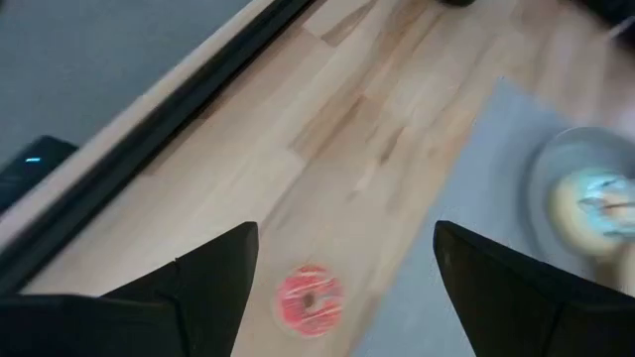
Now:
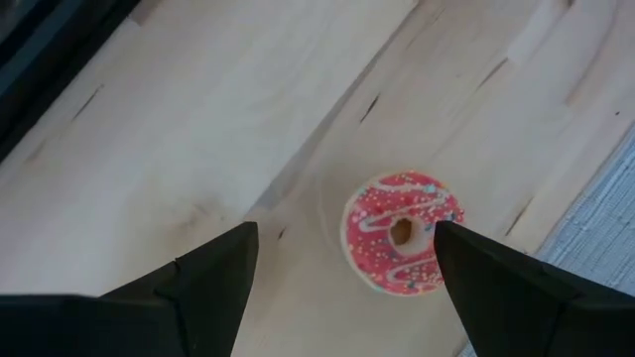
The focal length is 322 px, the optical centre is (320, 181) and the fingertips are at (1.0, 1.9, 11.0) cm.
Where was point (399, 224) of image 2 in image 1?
[306, 294]
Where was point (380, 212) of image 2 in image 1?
[296, 288]
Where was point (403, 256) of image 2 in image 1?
[309, 312]
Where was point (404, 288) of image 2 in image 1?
[309, 330]
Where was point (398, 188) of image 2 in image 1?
[304, 275]
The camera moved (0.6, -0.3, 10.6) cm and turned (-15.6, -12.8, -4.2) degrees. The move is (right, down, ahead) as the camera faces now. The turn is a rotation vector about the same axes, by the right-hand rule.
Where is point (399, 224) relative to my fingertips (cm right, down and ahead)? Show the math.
Same point in image 1: (306, 294)
Lens distortion: small
Without the rotation = (306, 294) rotated by (15.6, 12.8, 4.2) degrees = (373, 204)
Shift in x = 373 − 399 = -26 px
Pixels from centre = 373 − 320 = 53 px
Depth = (focal length × move right − pixels from centre × move ahead) / shift = (322 × 0.6 − 53 × 10.6) / (-26) = (193.2 − 561.8) / (-26) = -368.6 / (-26) = 14.2 cm
Right of the camera = (x − centre x) × depth / focal length = (399 − 320) × 14.2 / 322 = 3.5 cm
Down from the camera = (y − centre y) × depth / focal length = (224 − 181) × 14.2 / 322 = 1.9 cm
From the fingertips = (right, down, depth) − fingertips = (3.5, 1.9, 14.2) − (1.0, 1.9, 11.0) = (2.5, 0.0, 3.2) cm
Between the fingers? no
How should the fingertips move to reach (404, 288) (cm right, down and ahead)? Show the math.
Same point in image 1: (309, 330)
Lens distortion: small
Without the rotation = (309, 330) rotated by (15.6, 12.8, 4.2) degrees = (373, 236)
Shift in y = 236 − 288 = -52 px
Pixels from centre = 236 − 181 = 55 px
Depth = (focal length × move down − pixels from centre × move ahead) / shift = (322 × (-0.3) − 55 × 10.6) / (-52) = (-96.6 − 583) / (-52) = -679.6 / (-52) = 13.1 cm
Right of the camera = (x − centre x) × depth / focal length = (404 − 320) × 13.1 / 322 = 3.4 cm
Down from the camera = (y − centre y) × depth / focal length = (288 − 181) × 13.1 / 322 = 4.4 cm
From the fingertips = (right, down, depth) − fingertips = (3.4, 4.4, 13.1) − (1.0, 1.9, 11.0) = (2.4, 2.5, 2.1) cm
Between the fingers? no
